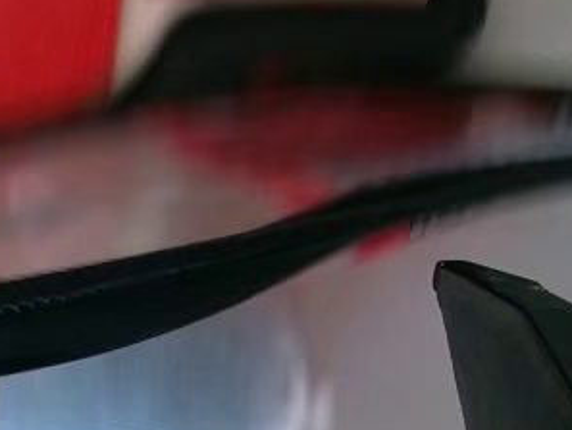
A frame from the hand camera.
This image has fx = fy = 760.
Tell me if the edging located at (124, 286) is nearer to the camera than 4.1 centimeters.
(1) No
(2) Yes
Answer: 1
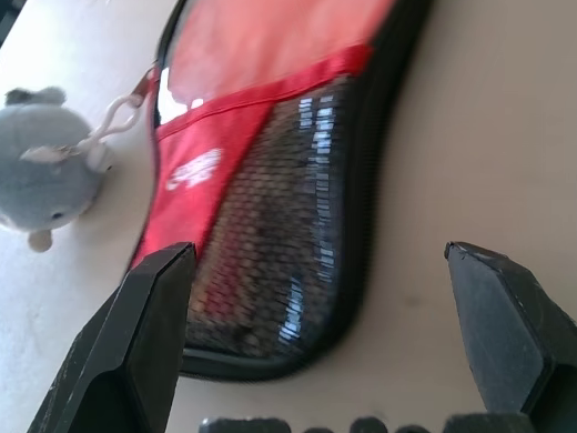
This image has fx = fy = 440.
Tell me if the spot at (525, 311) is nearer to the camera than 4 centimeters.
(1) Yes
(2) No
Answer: 2
